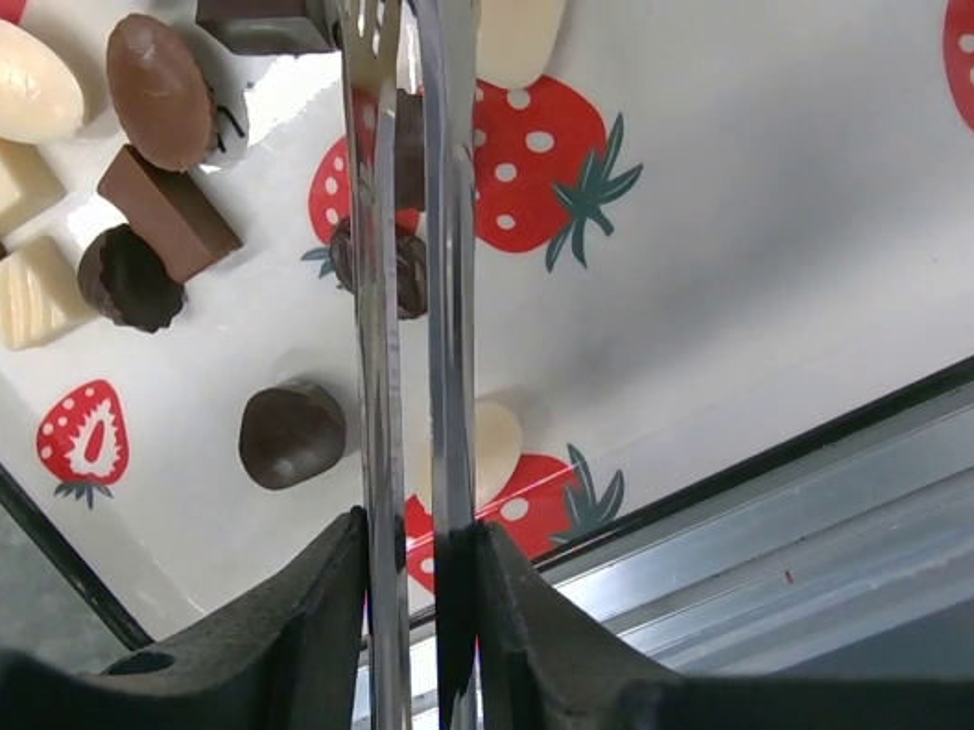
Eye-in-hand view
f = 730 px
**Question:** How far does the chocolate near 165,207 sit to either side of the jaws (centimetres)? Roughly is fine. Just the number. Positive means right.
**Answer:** -7

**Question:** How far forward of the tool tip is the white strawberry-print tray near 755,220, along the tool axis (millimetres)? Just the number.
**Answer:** 97

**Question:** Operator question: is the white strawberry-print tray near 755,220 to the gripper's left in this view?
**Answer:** Nope

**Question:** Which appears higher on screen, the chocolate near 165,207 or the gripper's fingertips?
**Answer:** The chocolate near 165,207

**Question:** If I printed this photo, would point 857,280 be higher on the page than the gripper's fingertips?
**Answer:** Yep

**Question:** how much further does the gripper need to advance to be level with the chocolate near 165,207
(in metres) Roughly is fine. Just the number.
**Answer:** 0.09

